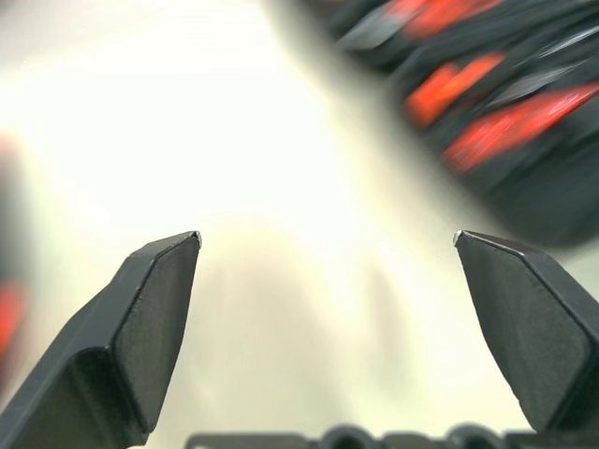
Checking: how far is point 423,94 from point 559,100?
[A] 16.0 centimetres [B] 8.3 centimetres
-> B
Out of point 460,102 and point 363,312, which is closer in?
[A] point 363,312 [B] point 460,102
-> A
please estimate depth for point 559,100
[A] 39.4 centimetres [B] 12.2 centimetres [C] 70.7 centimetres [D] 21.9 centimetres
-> D
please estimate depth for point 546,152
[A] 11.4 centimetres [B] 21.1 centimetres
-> B
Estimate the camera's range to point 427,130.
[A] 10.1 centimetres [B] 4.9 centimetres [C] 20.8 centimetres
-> C
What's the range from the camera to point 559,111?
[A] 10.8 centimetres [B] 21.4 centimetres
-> B
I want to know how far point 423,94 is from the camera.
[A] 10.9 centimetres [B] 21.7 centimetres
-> B
